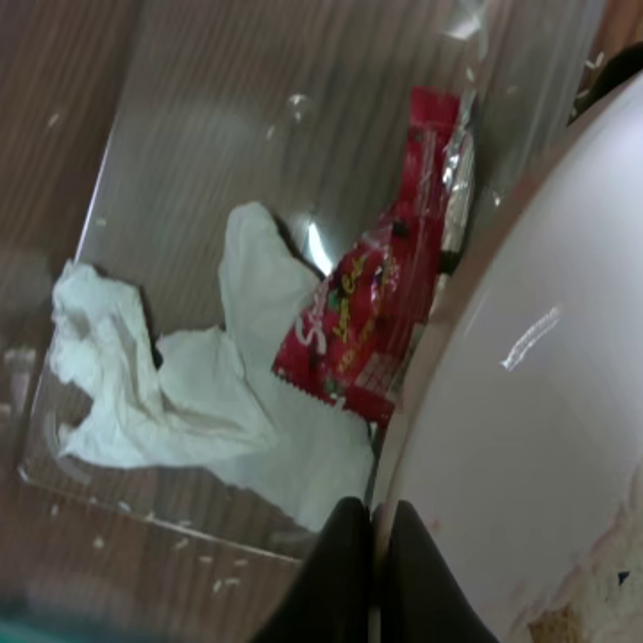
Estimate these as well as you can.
does the tool need to go right to center on the tissue seen at (x=193, y=402)
Answer in JSON.
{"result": false}
Forward gap along the gripper's axis between gripper tips and the tissue seen at (x=193, y=402) in cm? Answer in JSON.
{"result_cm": 14.5}
